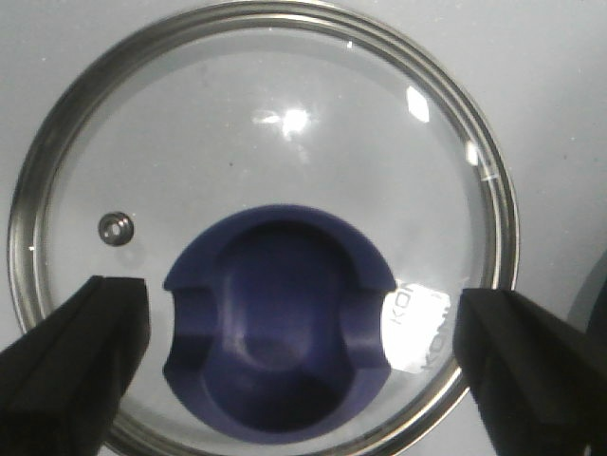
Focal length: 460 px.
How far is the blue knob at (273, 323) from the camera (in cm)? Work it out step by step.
Actual span ≈ 5.2 cm
Opposite edges: (174, 323), (380, 325)
Span in pixels = √((380 − 174)² + (325 − 323)²) = 206 px
Distance = focal length × actual span ÷ span in pixels = 460 × 5.2 ÷ 206 = 11.6 cm
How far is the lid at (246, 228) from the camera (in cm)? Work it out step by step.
Actual span ≈ 17.8 cm
Opposite edges: (9, 228), (517, 228)
Span in pixels = 517 − 9 = 508 px
Distance = focal length × actual span ÷ span in pixels = 460 × 17.8 ÷ 508 = 16.1 cm
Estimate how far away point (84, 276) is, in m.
0.167
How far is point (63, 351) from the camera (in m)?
0.078
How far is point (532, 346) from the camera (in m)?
0.086
